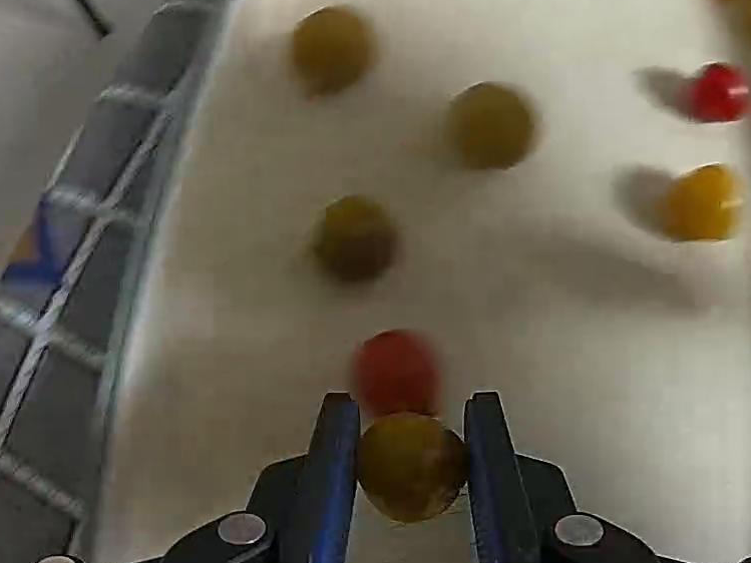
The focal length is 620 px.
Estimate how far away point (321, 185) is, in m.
0.179
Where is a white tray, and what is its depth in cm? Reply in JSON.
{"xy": [620, 348], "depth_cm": 16.0}
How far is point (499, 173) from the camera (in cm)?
18.0
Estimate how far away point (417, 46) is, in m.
0.198
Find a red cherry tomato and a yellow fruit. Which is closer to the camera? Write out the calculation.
Red cherry tomato: at (392, 375), depth ≈ 14.3 cm
Yellow fruit: at (408, 456), depth ≈ 11.1 cm
Depths: 11.1 < 14.3
Closer: yellow fruit
